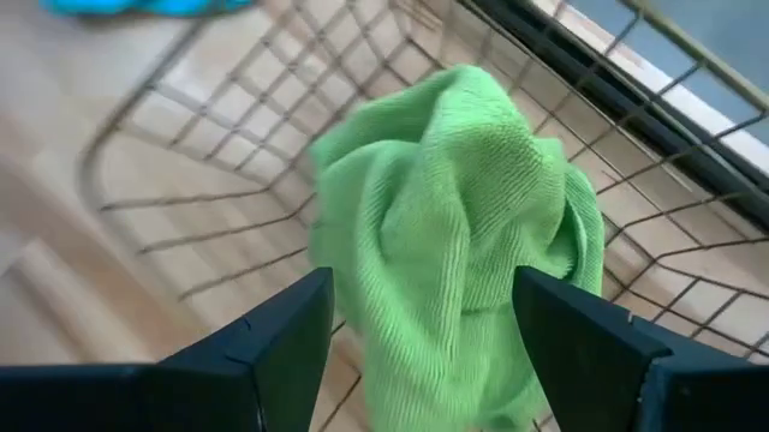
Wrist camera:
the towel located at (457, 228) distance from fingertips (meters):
0.053
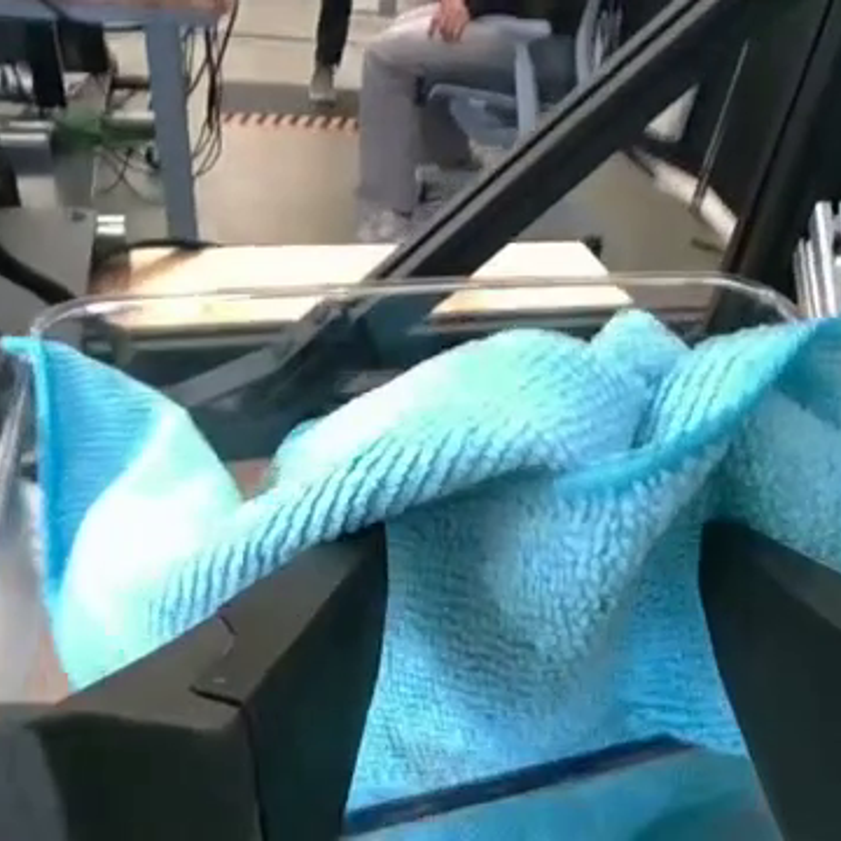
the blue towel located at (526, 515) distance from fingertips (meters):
0.018
